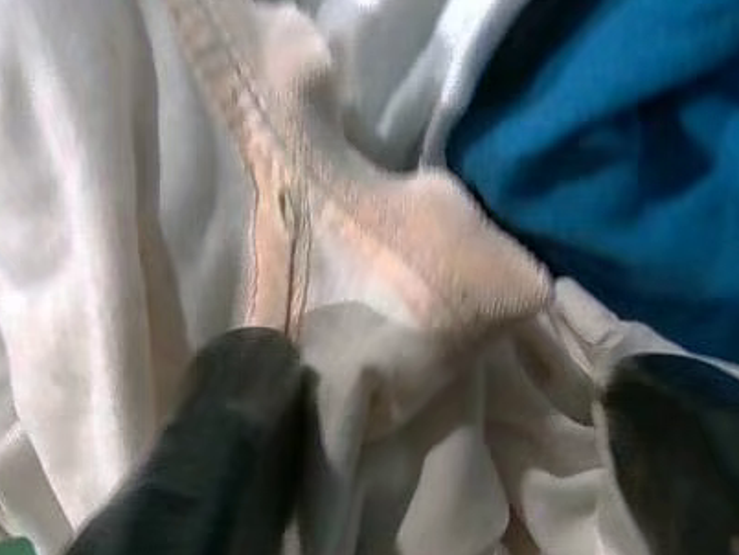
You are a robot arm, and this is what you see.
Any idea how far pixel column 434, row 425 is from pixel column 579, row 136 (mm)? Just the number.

52

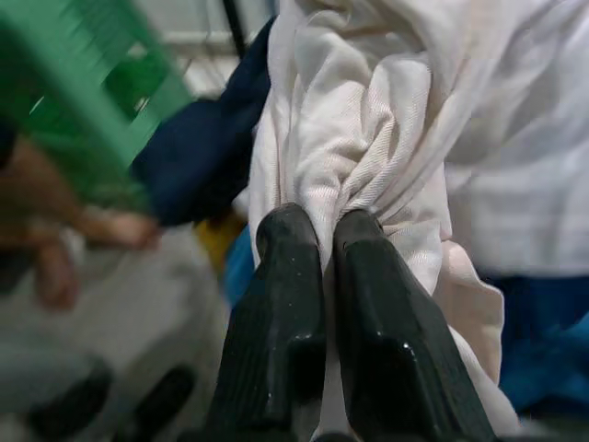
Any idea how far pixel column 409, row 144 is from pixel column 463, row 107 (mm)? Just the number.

20

